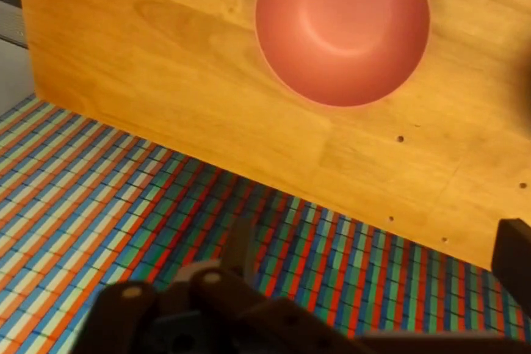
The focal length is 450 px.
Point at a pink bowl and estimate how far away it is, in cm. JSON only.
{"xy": [340, 11], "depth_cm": 49.5}
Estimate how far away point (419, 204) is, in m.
0.618
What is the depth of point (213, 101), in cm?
61.0
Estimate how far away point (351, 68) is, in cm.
52.7
